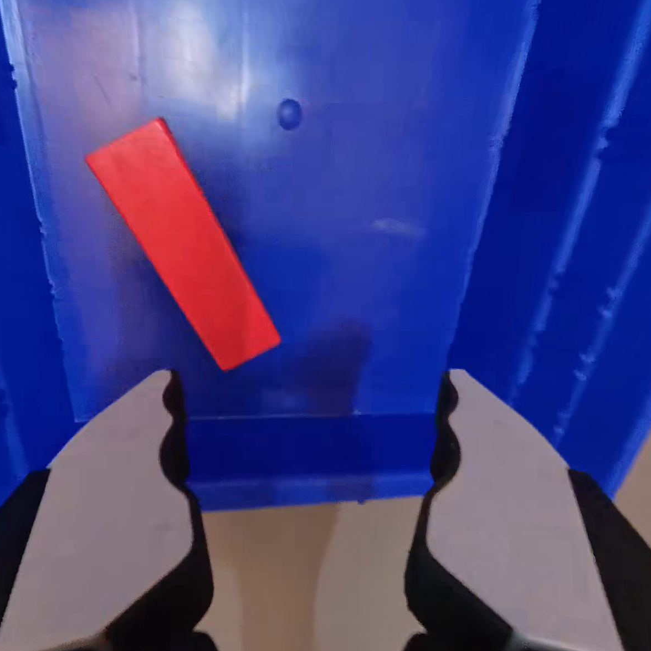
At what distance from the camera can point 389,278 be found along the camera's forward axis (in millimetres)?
216

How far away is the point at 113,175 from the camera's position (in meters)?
0.162

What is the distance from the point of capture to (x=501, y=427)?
9.7 cm

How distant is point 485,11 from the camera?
19.3cm

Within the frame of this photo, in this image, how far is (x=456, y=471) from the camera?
8.4cm

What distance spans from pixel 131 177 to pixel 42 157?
3.5 cm

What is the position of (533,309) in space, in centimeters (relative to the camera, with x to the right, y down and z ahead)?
(8.3, -0.3, 18.7)

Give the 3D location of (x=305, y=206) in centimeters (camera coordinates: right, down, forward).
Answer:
(-0.9, -4.6, 19.7)

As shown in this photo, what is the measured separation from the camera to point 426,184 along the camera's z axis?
20.7 cm

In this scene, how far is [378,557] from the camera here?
0.280 metres

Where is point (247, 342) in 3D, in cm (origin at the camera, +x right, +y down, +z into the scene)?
(-3.4, 1.0, 19.3)

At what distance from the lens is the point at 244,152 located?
0.185m

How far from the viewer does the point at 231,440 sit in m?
0.202
